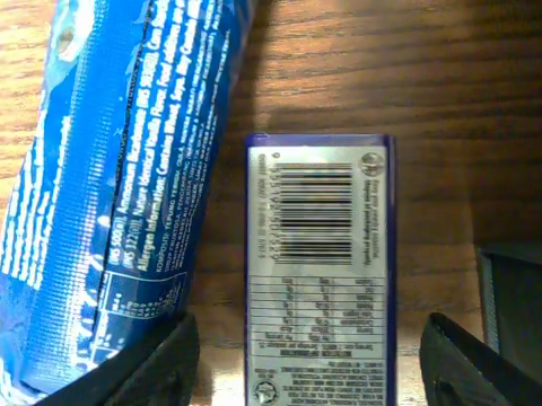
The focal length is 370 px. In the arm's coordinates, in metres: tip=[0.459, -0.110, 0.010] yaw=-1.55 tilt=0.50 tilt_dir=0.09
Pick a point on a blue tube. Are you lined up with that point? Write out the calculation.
Blue tube: at (112, 203)
Going straight down, the gripper lands at: (303, 333)
Offset right in the picture ≈ -0.039 m
Offset up in the picture ≈ 0.032 m
Picture right, in the arm's axes = (cos(yaw), sin(yaw)) = (cos(-1.55), sin(-1.55)) = (0.021, -1.000)
Picture up, in the arm's axes = (-sin(yaw), cos(yaw)) = (1.000, 0.021)
Move = offset right · picture right + offset up · picture up = -0.039 · (0.021, -1.000) + 0.032 · (1.000, 0.021) = (0.031, 0.040) m
Target = tip + move = (0.459, -0.110) + (0.031, 0.040) = (0.490, -0.070) m
Distance to move = √(0.031² + 0.040²) = 0.051 m
Lined up (within 0.02 m)? 0.051 ≥ 0.02, so no
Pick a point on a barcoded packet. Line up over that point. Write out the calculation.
Barcoded packet: at (321, 226)
Going straight down, the gripper lands at: (303, 333)
Offset right in the picture ≈ 0.005 m
Offset up in the picture ≈ 0.028 m
Picture right, in the arm's axes = (cos(yaw), sin(yaw)) = (cos(-1.55), sin(-1.55)) = (0.021, -1.000)
Picture up, in the arm's axes = (-sin(yaw), cos(yaw)) = (1.000, 0.021)
Move = offset right · picture right + offset up · picture up = 0.005 · (0.021, -1.000) + 0.028 · (1.000, 0.021) = (0.028, -0.004) m
Target = tip + move = (0.459, -0.110) + (0.028, -0.004) = (0.487, -0.114) m
Distance to move = √(0.028² + (-0.004)²) = 0.028 m
Already lined up (within 0.02 m)? 0.028 ≥ 0.02, so no
